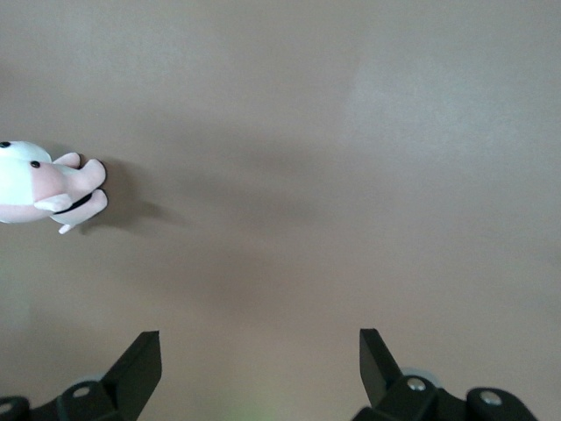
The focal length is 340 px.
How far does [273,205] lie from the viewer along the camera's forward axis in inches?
21.18

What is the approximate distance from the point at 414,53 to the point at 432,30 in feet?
0.11

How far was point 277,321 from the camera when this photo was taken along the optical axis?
0.59 metres

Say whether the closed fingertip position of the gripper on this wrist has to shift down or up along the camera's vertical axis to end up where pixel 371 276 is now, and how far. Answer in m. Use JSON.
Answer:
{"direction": "down", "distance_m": 0.042}

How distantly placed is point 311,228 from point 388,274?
14.0cm

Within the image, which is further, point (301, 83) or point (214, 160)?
point (214, 160)

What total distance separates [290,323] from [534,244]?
1.266ft

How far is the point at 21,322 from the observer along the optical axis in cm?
71.6

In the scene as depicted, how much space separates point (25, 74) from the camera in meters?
0.57

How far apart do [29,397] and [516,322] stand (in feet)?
3.27

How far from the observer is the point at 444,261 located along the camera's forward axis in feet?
1.65

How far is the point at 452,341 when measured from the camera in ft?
1.74

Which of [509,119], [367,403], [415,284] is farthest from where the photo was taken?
[367,403]

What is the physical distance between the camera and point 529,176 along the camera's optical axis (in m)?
0.45

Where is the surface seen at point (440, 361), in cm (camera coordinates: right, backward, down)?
(25.4, -54.1, 24.1)

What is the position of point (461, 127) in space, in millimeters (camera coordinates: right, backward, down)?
(243, -457, -114)

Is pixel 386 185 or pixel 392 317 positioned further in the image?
pixel 392 317

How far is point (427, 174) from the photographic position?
48.0 centimetres

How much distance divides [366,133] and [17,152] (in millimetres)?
484

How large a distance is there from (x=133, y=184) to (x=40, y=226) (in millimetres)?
230

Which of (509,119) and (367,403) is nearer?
(509,119)

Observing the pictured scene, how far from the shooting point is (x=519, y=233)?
47.3 cm

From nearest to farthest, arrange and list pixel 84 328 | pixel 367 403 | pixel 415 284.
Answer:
pixel 415 284, pixel 367 403, pixel 84 328

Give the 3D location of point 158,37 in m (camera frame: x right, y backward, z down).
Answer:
(-0.190, -0.514, -0.267)

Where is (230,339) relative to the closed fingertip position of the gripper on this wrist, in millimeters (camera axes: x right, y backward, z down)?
(-83, -451, 173)

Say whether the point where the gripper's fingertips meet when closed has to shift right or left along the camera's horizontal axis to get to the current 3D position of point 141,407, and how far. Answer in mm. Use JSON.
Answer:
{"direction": "left", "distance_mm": 42}

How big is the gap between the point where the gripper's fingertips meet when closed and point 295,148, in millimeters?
381
